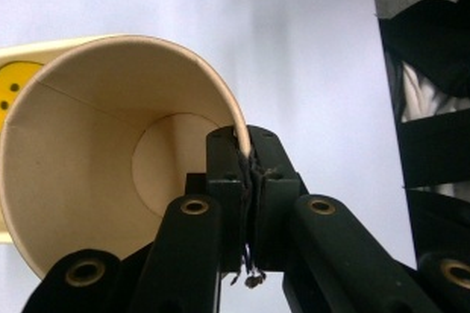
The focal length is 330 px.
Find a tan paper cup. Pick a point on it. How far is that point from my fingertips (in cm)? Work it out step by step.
Where the fingertips would meet: at (235, 166), depth ≈ 11.4 cm
Tan paper cup: at (114, 114), depth ≈ 17.6 cm
Forward = object depth − fingertip depth = 17.6 − 11.4 = 6.2 cm
Right of the fingertips ≈ -6.0 cm
Down from the fingertips ≈ -2.3 cm
Total distance = √(forward² + right² + down²) = √(6.2² + (-6.0)² + (-2.3)²) = 8.9 cm
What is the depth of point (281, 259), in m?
0.084
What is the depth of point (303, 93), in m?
0.383
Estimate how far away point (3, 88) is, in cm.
29.4
